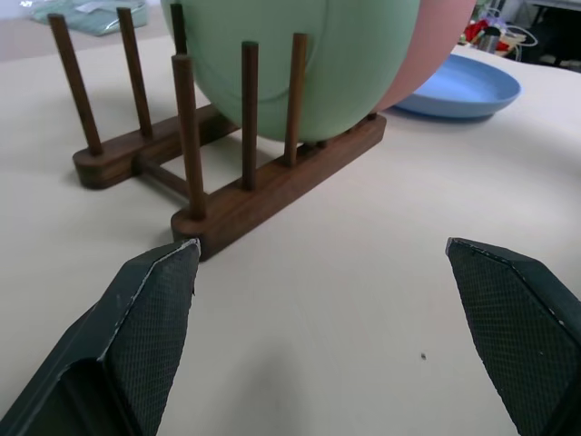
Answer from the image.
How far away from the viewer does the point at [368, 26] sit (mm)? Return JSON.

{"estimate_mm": 173}

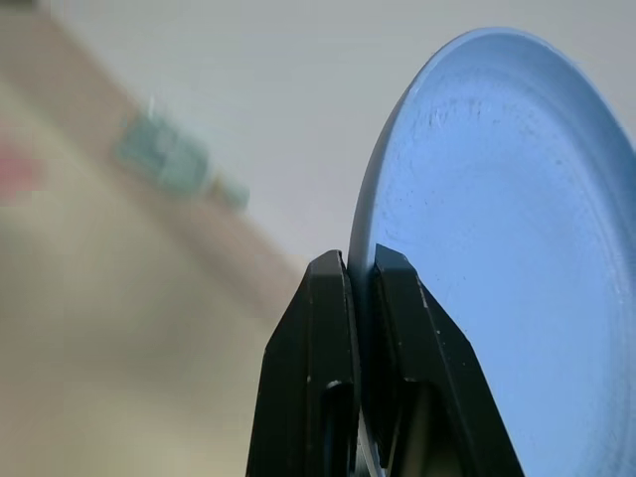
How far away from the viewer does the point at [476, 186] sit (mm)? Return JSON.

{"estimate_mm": 147}

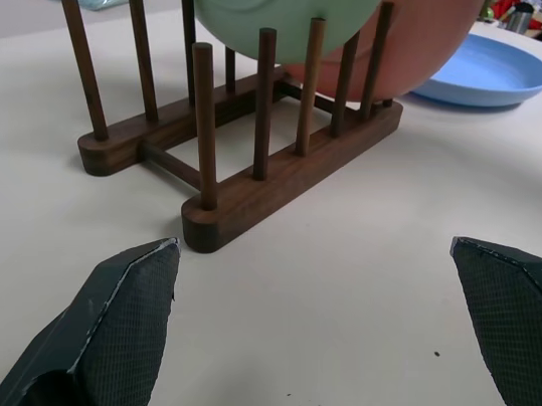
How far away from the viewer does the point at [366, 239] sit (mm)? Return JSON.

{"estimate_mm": 211}

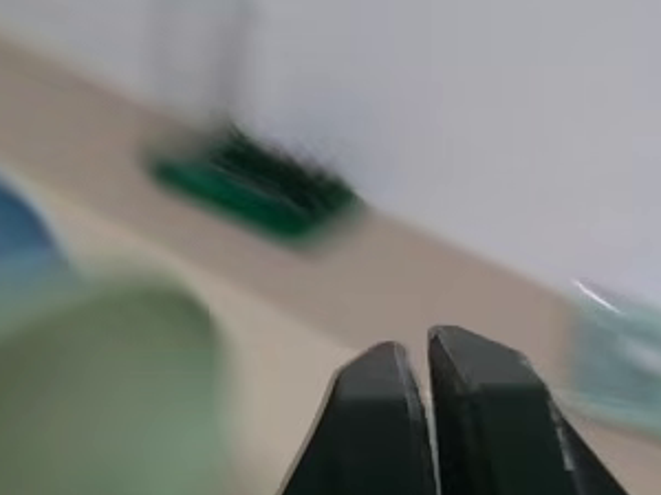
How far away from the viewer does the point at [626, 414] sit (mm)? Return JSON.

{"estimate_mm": 551}

